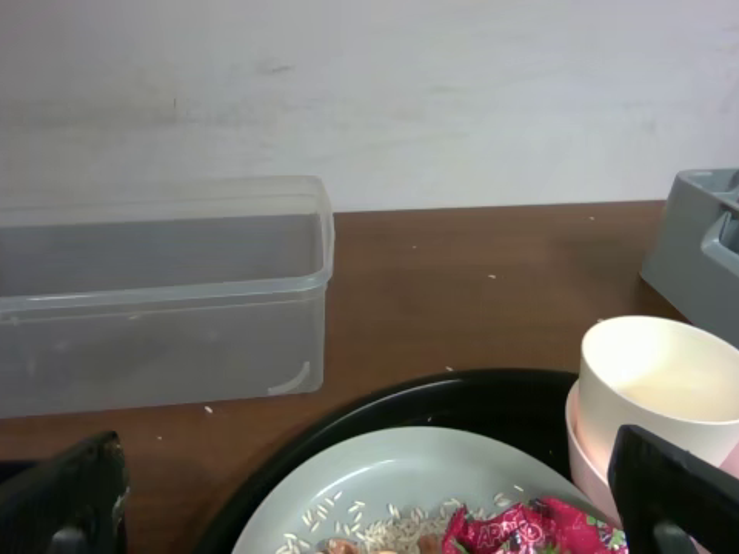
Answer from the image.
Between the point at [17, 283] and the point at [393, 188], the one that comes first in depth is the point at [17, 283].
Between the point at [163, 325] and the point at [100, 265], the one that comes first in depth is the point at [163, 325].
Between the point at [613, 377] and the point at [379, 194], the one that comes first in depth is the point at [613, 377].
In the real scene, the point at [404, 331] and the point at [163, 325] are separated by 19 centimeters, point to point.
